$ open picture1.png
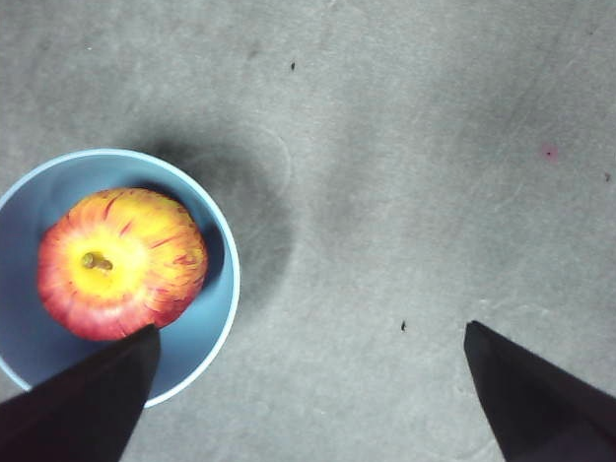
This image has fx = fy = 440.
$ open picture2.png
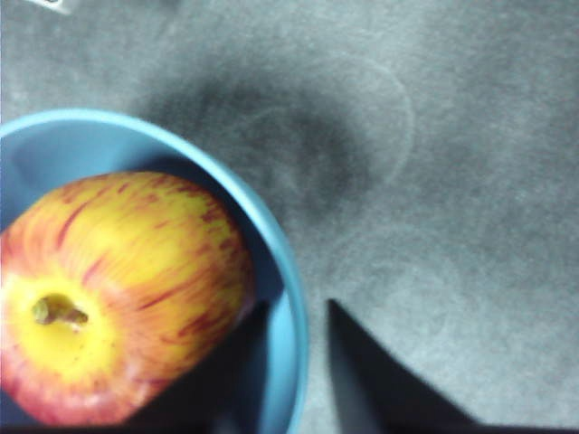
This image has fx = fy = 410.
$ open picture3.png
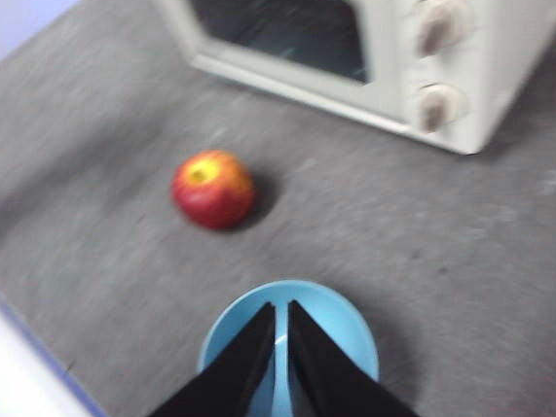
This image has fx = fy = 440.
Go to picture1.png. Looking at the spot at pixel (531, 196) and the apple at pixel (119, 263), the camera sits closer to the apple at pixel (119, 263).
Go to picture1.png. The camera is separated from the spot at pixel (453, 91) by 0.264m.
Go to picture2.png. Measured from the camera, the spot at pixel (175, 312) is 0.096m away.
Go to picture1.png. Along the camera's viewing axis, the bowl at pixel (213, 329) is 0.214m out.
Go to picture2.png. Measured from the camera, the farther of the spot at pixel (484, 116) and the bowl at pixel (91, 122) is the spot at pixel (484, 116).
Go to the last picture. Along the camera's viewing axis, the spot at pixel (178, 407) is 0.073m out.
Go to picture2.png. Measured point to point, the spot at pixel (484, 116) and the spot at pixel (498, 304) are 0.063m apart.
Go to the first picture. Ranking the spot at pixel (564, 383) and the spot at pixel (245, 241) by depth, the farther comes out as the spot at pixel (245, 241).
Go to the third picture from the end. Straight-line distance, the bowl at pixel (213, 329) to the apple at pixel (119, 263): 0.053m.
